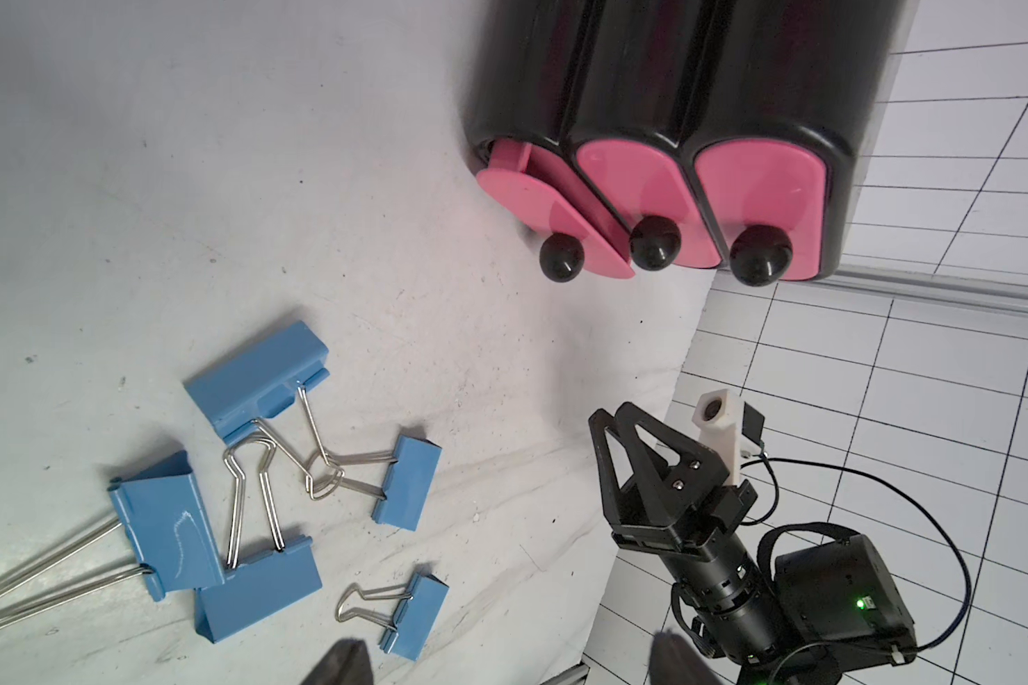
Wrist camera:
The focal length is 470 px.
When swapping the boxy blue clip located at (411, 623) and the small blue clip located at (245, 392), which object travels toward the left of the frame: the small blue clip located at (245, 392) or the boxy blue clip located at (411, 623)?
the boxy blue clip
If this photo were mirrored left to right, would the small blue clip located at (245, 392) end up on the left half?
no
